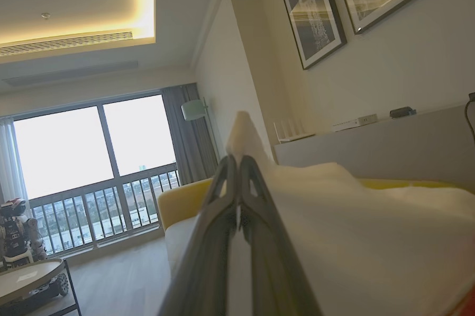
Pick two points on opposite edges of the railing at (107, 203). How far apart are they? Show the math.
True span ≈ 78.6 cm
Edges: (102, 182), (116, 236)
Span in pixels = √((116 − 102)² + (236 − 182)²) = 56 px
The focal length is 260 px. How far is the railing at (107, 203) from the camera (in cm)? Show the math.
Distance = focal length × true span ÷ span in pixels = 260 × 78.6 ÷ 56 = 364.9 cm
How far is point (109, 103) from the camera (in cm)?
376.7
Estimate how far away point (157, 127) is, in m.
3.898
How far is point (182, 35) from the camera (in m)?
3.031
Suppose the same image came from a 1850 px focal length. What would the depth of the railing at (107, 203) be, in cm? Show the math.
Distance = focal length × true span ÷ span in pixels = 1850 × 78.6 ÷ 56 = 2596.6 cm
